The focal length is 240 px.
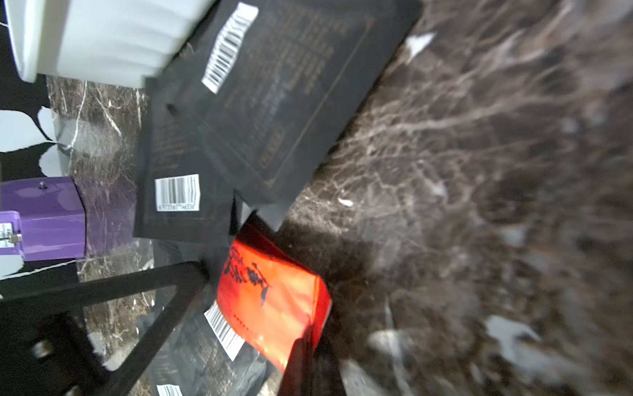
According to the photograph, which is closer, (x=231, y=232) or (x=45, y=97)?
(x=231, y=232)

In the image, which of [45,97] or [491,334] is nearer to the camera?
[491,334]

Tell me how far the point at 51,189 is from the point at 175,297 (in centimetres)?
41.3

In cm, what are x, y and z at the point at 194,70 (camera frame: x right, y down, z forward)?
(-6.0, -5.8, 11.9)

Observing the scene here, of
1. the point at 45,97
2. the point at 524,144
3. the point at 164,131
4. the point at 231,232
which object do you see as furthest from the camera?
the point at 45,97

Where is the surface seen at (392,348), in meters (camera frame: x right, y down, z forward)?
(0.026, 0.049, 0.084)

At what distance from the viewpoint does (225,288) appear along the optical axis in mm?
120

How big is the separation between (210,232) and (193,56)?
86 millimetres

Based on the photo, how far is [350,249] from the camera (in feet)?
0.298

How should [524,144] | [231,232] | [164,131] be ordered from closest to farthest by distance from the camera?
[524,144], [231,232], [164,131]

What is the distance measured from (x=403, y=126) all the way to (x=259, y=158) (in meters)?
0.051

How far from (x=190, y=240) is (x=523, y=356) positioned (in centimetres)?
12.2

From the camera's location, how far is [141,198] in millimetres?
130

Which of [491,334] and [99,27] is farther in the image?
[99,27]

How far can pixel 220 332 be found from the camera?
13.8 cm

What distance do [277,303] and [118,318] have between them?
1.050 ft

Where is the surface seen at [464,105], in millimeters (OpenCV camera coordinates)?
(40, -23, 68)

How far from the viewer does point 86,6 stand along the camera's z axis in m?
0.097

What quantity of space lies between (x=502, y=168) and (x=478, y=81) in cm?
2.2

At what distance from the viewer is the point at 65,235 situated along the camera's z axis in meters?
0.341

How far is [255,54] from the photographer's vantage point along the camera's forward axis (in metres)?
0.096

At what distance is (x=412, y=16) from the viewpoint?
7.3cm

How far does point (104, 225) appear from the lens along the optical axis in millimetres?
295
